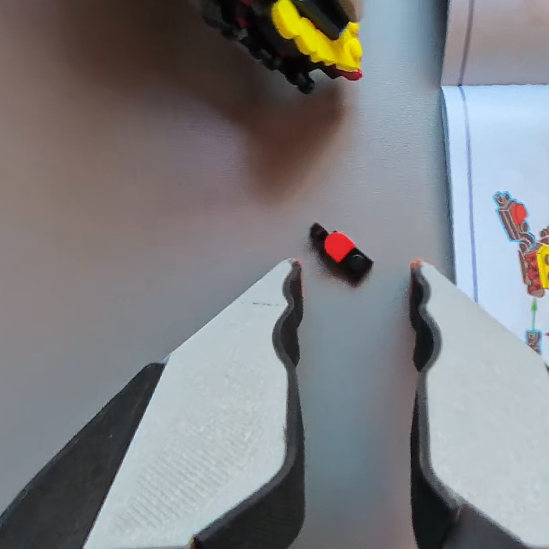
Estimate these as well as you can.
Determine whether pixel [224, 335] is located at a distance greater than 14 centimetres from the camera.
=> No
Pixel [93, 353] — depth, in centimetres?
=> 16.0
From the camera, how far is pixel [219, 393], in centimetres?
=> 8.9
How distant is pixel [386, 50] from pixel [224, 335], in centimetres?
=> 11.8
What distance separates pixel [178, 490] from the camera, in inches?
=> 2.8
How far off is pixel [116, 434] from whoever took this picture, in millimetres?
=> 83
